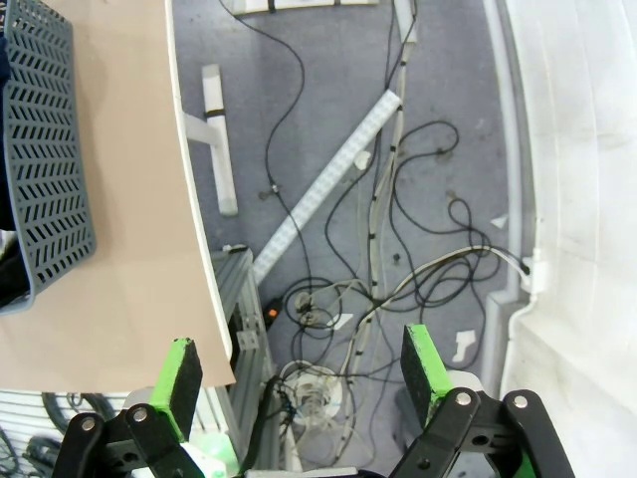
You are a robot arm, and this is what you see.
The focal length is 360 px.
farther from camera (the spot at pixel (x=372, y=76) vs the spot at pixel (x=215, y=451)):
the spot at pixel (x=372, y=76)
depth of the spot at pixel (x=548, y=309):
1170 mm
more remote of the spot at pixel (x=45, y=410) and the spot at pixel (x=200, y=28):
the spot at pixel (x=200, y=28)
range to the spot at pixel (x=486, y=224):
1279 mm
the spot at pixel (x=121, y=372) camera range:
376 mm
